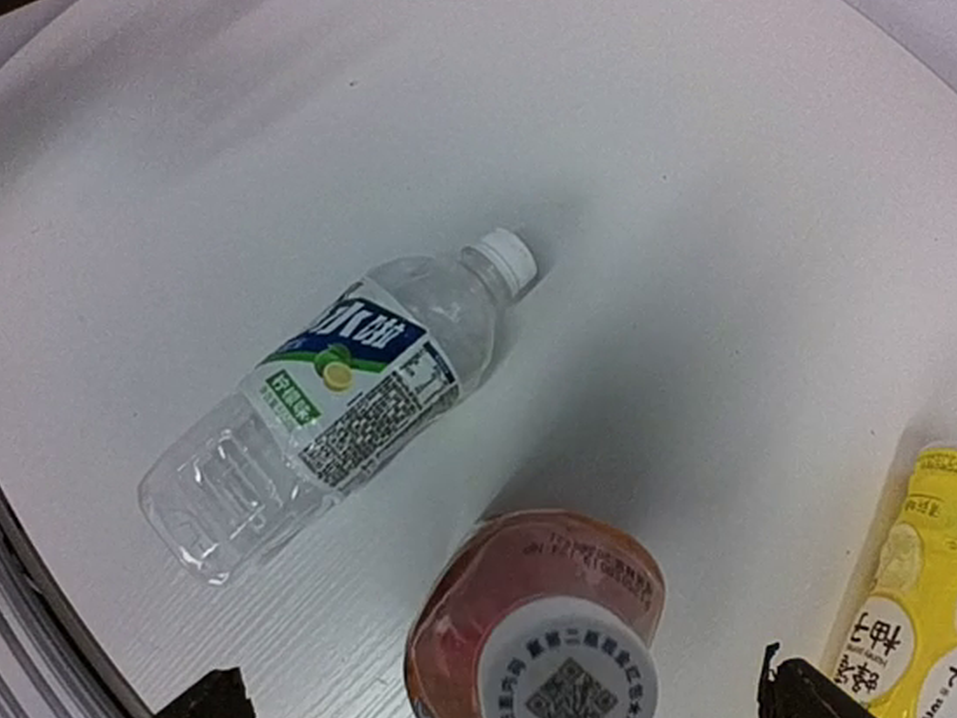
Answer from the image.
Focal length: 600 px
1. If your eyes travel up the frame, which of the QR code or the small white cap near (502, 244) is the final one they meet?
the small white cap
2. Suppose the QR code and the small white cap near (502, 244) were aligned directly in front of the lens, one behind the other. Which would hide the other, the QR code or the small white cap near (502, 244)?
the QR code
